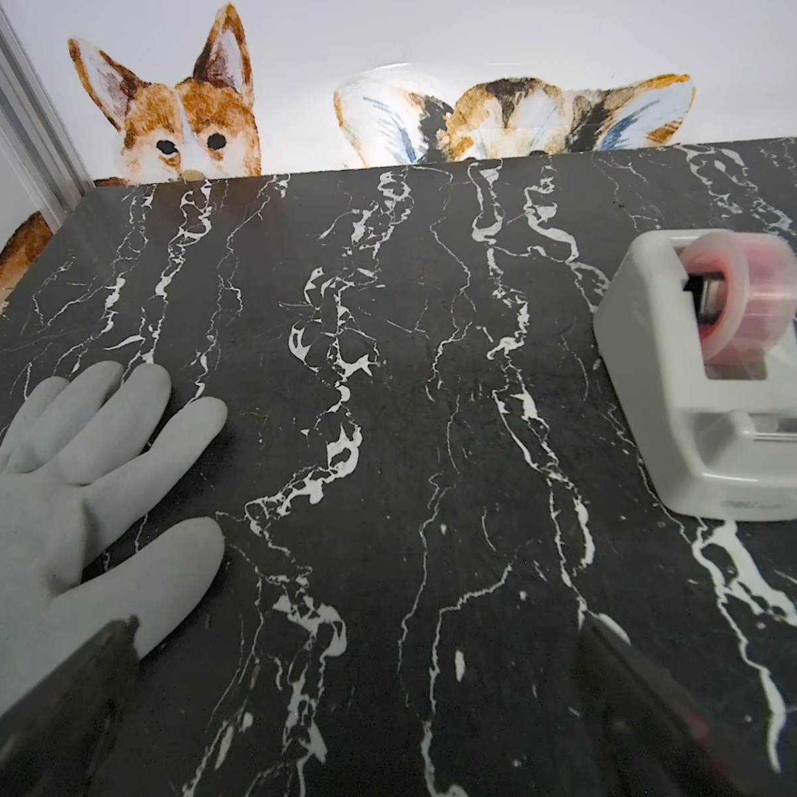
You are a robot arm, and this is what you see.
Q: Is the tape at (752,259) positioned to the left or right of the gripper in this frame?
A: Right
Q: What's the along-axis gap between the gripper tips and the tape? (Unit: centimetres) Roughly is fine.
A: 11 cm
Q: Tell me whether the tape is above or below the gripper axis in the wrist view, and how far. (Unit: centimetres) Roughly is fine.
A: Up: 5 cm
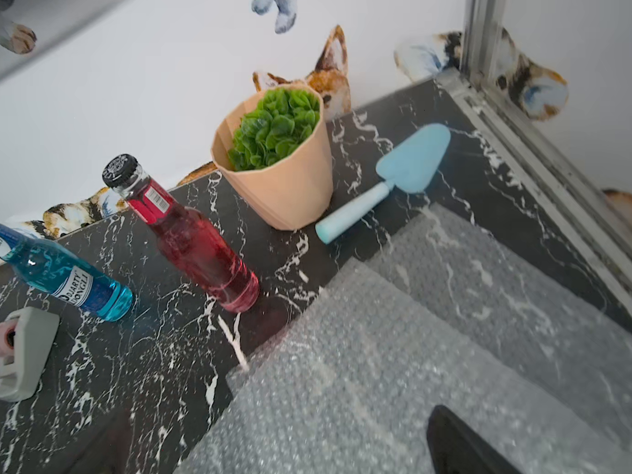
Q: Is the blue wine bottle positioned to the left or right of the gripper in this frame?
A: Left
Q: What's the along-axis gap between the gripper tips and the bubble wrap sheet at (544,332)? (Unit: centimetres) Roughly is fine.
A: 14 cm
